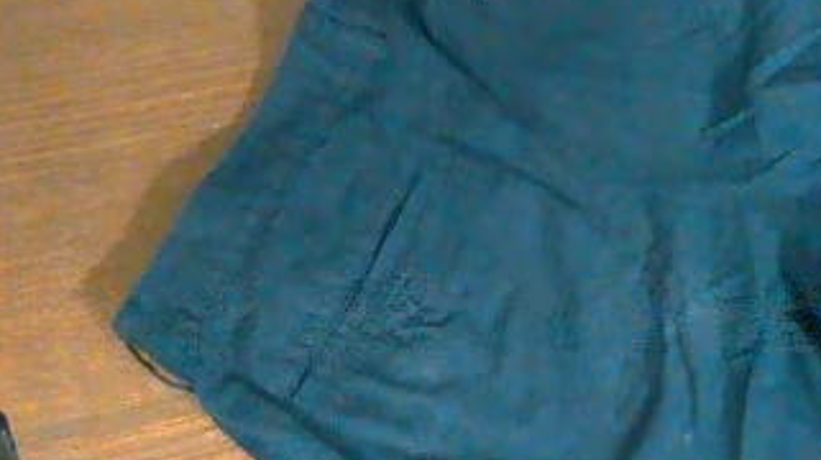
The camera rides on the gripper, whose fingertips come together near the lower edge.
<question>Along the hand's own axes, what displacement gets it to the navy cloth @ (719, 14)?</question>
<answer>Right 16.4 centimeters / down 6.1 centimeters / forward 38.9 centimeters.</answer>
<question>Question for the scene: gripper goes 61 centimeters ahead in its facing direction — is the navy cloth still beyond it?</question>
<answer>No.</answer>
